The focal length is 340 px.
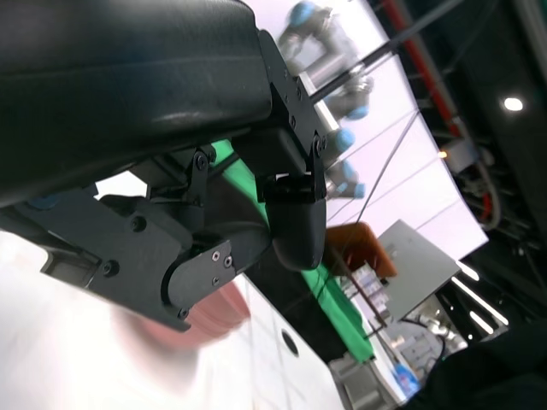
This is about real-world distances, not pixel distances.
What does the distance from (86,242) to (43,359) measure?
206 millimetres

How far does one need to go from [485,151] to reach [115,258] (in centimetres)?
352.7

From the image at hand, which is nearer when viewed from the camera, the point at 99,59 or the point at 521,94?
the point at 99,59

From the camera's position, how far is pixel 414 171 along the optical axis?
1997mm

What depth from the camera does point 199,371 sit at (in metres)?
0.369

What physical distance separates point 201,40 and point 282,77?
45 mm

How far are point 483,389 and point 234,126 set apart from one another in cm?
78.3

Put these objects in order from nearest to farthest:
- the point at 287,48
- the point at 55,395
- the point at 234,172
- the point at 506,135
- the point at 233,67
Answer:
the point at 233,67 < the point at 55,395 < the point at 234,172 < the point at 287,48 < the point at 506,135

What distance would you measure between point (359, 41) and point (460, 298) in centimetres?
332.0

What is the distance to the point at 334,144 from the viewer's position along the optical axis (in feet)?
4.383

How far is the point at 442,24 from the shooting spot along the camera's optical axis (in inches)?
99.42

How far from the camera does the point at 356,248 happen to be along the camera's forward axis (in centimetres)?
118.0

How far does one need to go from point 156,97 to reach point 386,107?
6.627ft

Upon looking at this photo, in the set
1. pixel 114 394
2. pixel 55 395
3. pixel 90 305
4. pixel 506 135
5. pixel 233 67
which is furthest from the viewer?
pixel 506 135

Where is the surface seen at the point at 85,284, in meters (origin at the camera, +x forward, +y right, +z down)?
(0.078, -0.045, 0.018)

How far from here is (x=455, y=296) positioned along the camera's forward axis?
3.918 meters

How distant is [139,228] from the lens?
0.089 meters

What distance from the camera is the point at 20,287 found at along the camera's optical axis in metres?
0.238

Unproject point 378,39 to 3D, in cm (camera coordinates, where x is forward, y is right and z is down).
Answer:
(186.6, 55.5, -91.9)

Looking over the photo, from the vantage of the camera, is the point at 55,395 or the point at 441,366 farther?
the point at 441,366

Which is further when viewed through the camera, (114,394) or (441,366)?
(441,366)

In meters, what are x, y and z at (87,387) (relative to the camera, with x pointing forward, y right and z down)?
(0.237, -0.134, 0.129)

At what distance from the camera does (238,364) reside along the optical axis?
0.454m
